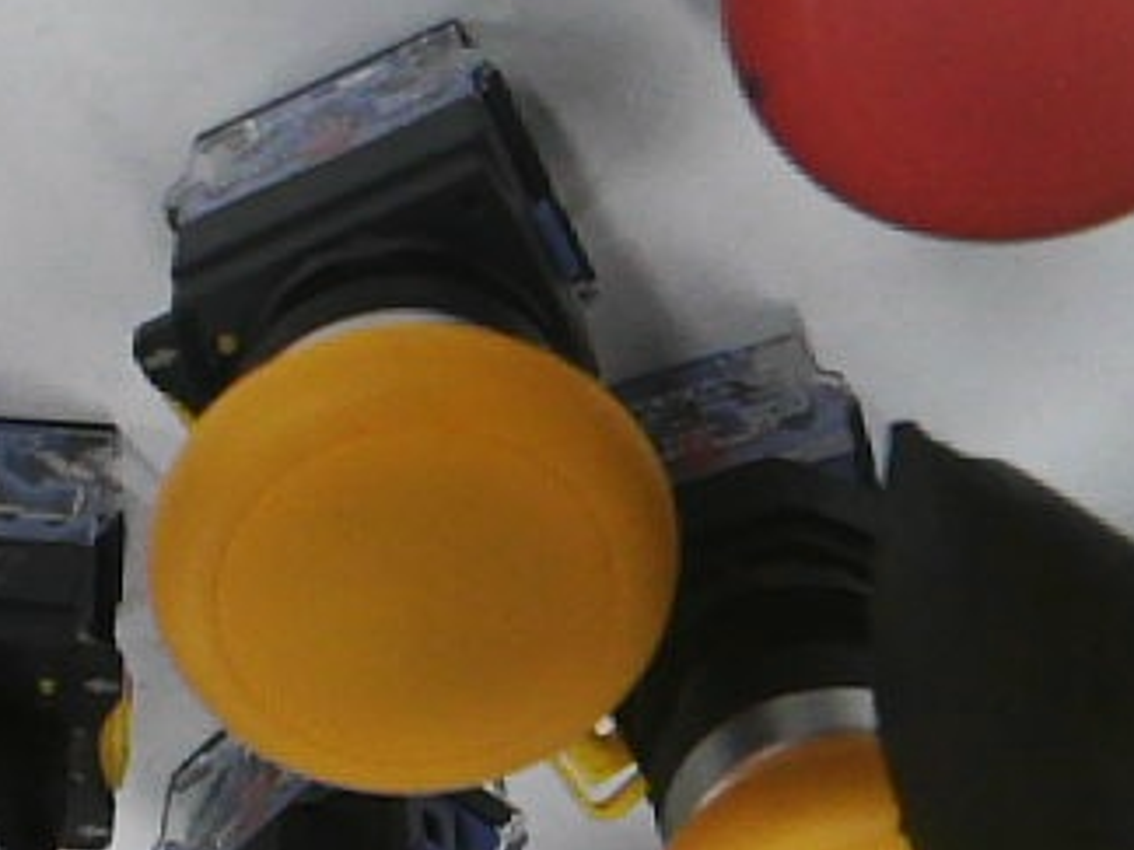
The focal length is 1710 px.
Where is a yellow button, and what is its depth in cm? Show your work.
Pixel: (414, 526)
Edge pixels: (152, 557), (673, 557)
Span in pixels = 673 − 152 = 521 px
Actual span ≈ 3.8 cm
Distance from the camera = focal length × actual span ÷ span in pixels = 1710 × 3.8 ÷ 521 = 12.5 cm
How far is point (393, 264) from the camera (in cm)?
15.1
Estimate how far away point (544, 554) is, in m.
0.122
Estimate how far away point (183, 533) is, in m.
0.122
